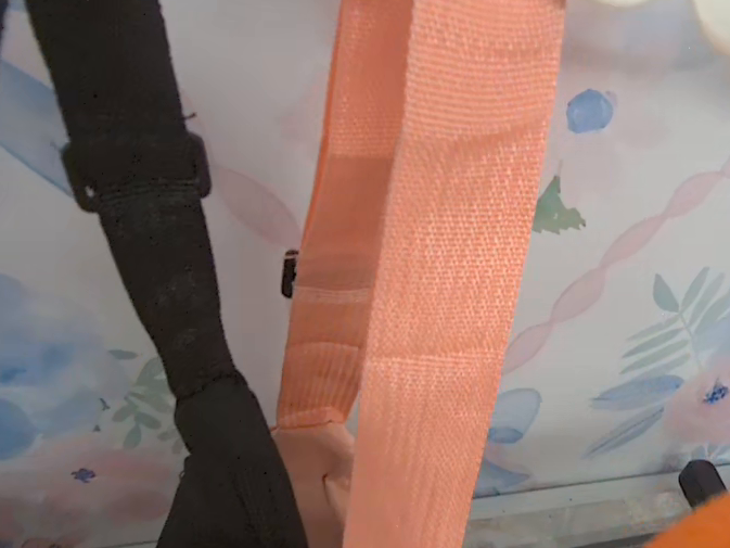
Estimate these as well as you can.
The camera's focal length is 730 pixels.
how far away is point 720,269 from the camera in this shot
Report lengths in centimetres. 49.7
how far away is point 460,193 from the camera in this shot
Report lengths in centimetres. 16.5
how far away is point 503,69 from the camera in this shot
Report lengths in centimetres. 15.0
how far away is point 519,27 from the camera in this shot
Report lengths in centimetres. 14.6
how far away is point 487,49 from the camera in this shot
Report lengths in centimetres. 14.8
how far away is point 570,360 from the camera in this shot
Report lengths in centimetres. 53.2
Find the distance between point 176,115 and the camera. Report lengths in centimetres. 19.1
